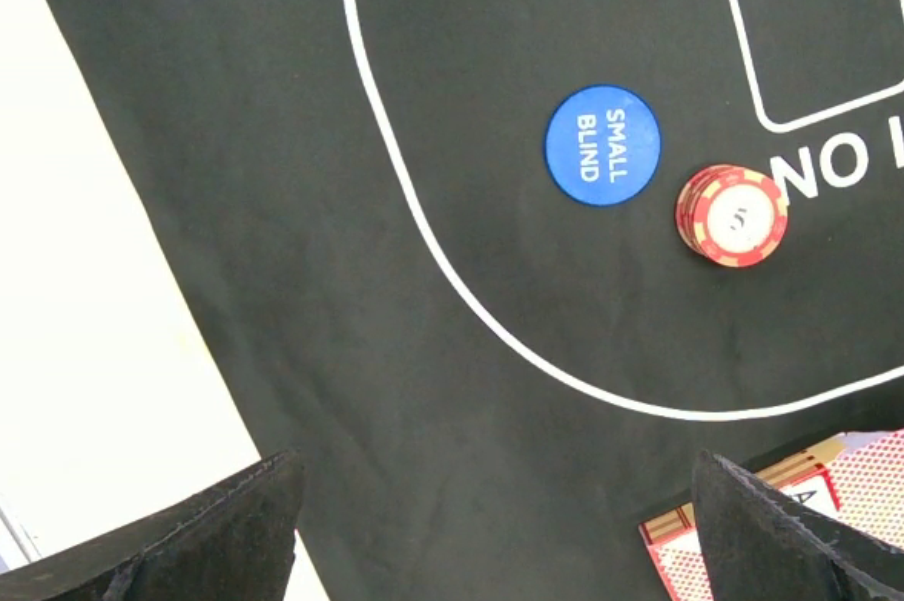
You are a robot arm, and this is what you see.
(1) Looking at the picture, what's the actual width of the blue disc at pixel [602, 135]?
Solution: Roughly 4.7 centimetres.
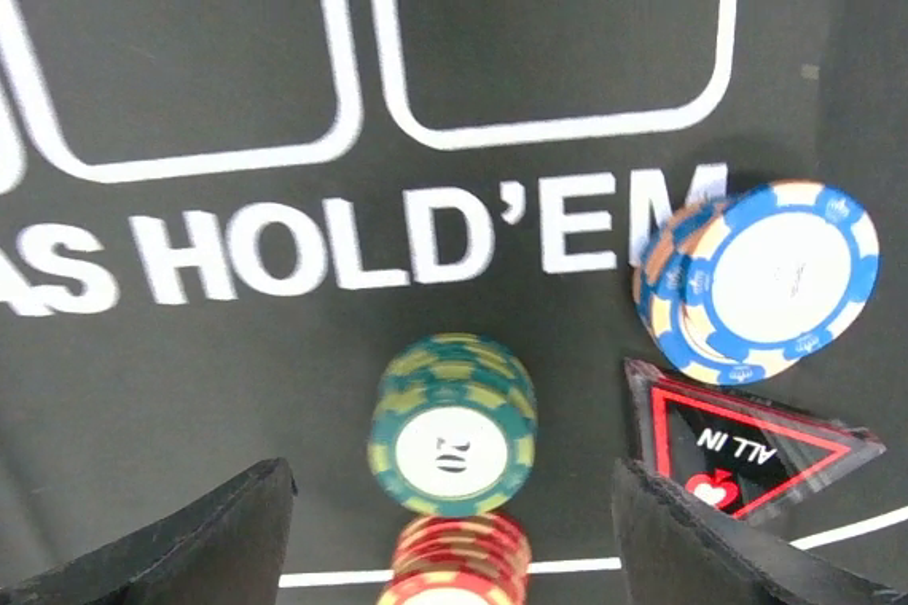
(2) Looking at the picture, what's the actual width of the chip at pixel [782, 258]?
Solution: Roughly 4.0 centimetres.
